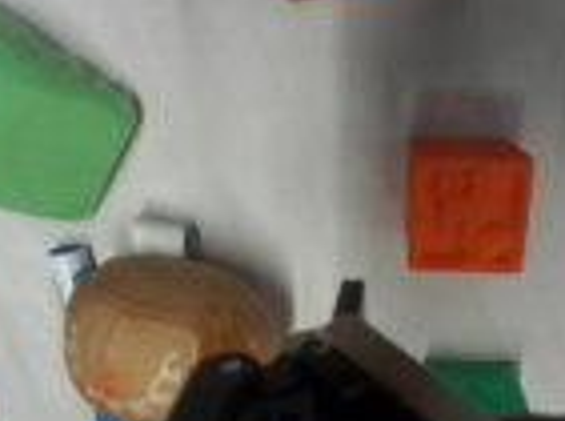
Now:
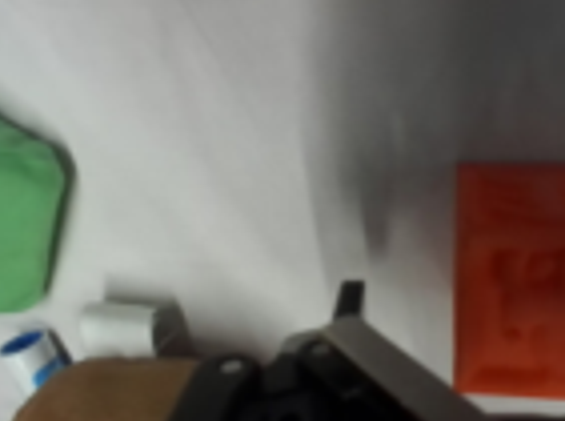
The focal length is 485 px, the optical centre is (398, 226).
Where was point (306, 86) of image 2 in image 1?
[320, 76]
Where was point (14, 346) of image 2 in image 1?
[59, 250]
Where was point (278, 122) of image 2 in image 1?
[298, 97]
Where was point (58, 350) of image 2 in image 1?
[89, 261]
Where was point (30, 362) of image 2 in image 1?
[70, 265]
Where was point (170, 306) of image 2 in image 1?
[193, 227]
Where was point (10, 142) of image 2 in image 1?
[109, 88]
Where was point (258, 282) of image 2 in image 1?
[264, 212]
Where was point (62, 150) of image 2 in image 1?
[138, 101]
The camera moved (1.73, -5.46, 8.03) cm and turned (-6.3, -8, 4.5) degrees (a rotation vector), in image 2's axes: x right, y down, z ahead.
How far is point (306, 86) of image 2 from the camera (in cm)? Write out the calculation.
Match in image 1: (320, 76)
Lens distortion: small
Corrected for the turn = (320, 76) rotated by (6.3, 8, -4.5) degrees = (373, 22)
Parallax in x = 373 - 306 = 67 px
Pixels from centre = 373 - 398 = -25 px
Depth = (focal length * move right - pixels from centre * move ahead) / parallax = (485 * 1.73 - (-25) * 8.03) / 67 = (839.05 - (-200.75)) / 67 = 1039.8 / 67 = 15.5 cm
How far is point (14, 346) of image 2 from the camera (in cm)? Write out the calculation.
Match in image 1: (59, 250)
Lens distortion: small
Corrected for the turn = (59, 250) rotated by (6.3, 8, -4.5) degrees = (153, 219)
Parallax in x = 153 - 14 = 139 px
Pixels from centre = 153 - 398 = -245 px
Depth = (focal length * move right - pixels from centre * move ahead) / parallax = (485 * 1.73 - (-245) * 8.03) / 139 = (839.05 - (-1967.35)) / 139 = 2806.4 / 139 = 20.2 cm
